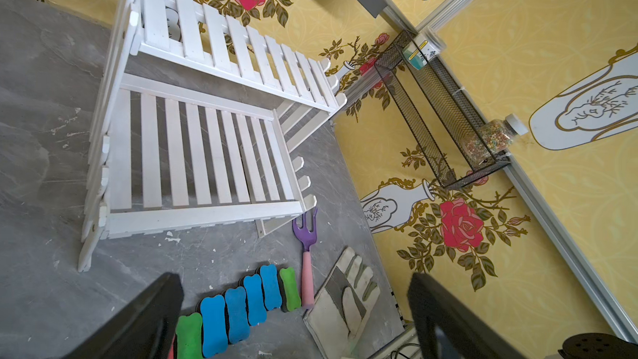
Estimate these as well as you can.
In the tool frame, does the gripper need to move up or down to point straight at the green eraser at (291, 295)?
down
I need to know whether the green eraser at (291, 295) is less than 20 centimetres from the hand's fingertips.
no
